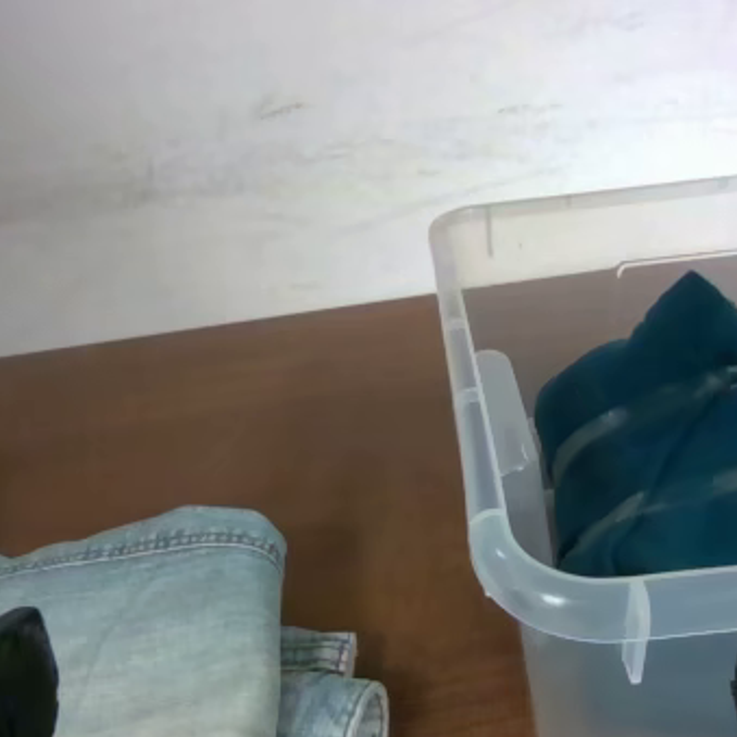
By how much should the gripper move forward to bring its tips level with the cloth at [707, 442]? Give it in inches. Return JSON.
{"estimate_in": 6.7}

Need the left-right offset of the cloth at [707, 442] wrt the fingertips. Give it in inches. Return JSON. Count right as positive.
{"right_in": 4.7}

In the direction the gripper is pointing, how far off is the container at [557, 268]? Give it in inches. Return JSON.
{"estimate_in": 11.0}

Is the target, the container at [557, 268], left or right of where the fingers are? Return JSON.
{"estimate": "right"}

